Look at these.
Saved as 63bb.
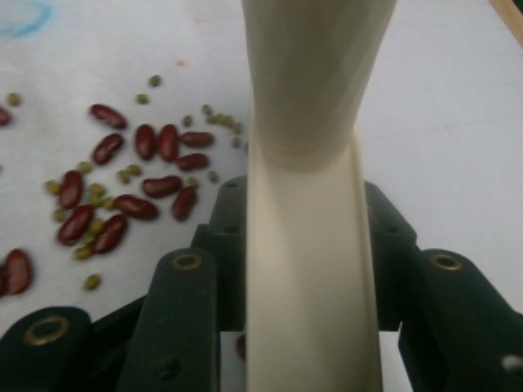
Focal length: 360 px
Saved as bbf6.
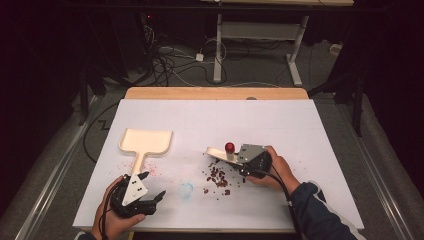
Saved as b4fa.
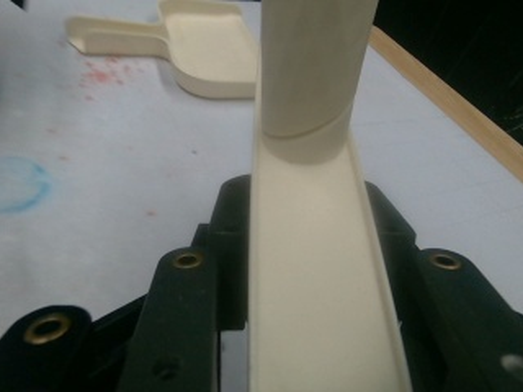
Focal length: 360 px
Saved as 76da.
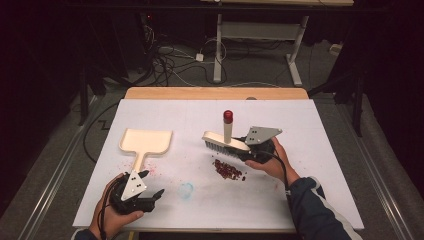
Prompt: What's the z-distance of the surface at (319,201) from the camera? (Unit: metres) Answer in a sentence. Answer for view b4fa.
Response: I'd say 0.087m.

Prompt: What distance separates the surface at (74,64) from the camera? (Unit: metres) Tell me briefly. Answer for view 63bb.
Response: 0.158m or so.

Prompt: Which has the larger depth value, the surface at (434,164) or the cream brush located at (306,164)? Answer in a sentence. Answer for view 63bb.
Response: That would be the surface at (434,164).

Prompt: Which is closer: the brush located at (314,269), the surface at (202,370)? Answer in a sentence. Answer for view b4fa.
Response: I'd say the surface at (202,370).

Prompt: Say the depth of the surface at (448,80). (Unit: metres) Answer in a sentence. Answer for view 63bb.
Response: The depth is 0.252m.

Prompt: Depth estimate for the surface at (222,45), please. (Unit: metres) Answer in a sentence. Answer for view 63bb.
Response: The depth is 0.193m.

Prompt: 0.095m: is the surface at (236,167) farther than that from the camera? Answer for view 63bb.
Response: Yes.

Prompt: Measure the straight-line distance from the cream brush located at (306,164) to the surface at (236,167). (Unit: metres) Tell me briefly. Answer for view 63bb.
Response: 0.078m

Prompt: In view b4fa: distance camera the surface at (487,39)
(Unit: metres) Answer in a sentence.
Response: The surface at (487,39) sits about 1.287m away.

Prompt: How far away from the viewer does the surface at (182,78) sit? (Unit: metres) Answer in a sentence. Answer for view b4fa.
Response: I'd say 0.296m.

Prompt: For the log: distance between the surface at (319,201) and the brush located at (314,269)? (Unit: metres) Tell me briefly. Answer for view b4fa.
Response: Somewhere around 0.018m.

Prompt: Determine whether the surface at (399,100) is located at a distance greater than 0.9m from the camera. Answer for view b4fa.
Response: No.

